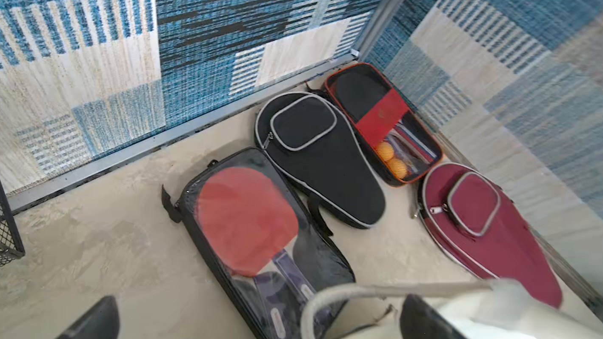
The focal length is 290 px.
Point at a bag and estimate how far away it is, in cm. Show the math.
Position in the image: (271, 260)
Endpoints: (218, 280), (308, 215)
Size in pixels = sqrt((308 - 218)^2 + (280 - 215)^2) = 111 px
Actual size: about 17.2 cm
Depth = focal length * actual size / size in pixels = 290 * 17.2 / 111 = 44.9 cm
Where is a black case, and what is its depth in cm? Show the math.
Position in the image: (310, 146)
Endpoints: (275, 96), (373, 225)
Size in pixels = sqrt((373 - 275)^2 + (225 - 96)^2) = 162 px
Actual size: about 28.9 cm
Depth = focal length * actual size / size in pixels = 290 * 28.9 / 162 = 51.7 cm
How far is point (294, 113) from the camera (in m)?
0.551
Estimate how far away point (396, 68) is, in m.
0.759
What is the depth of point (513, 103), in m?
0.582
